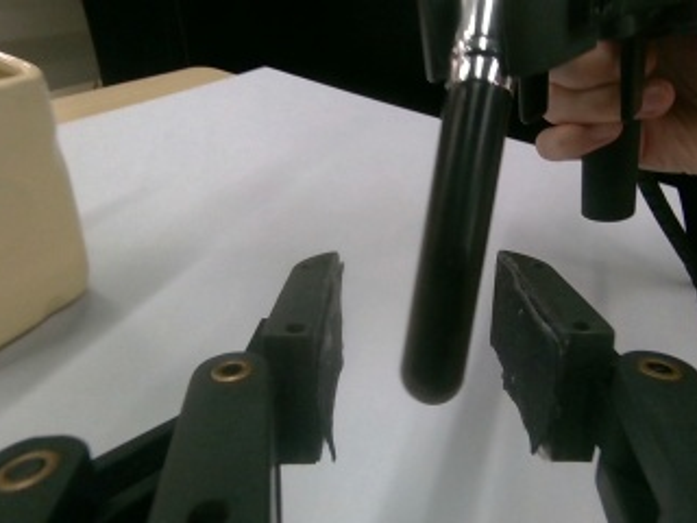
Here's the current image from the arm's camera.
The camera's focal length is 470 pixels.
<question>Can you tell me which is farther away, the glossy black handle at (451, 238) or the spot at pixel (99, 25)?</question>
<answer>The spot at pixel (99, 25), it's more distant.</answer>
